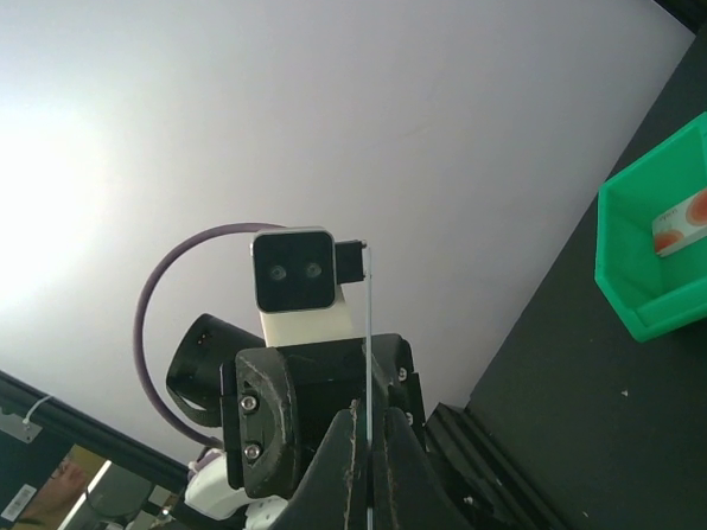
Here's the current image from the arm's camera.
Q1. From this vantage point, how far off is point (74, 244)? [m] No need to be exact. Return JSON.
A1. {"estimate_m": 0.66}

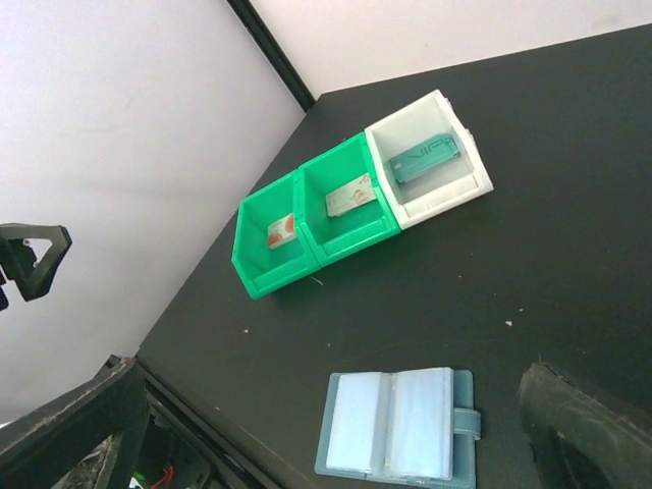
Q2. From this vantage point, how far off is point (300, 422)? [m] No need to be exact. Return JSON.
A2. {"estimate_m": 0.45}

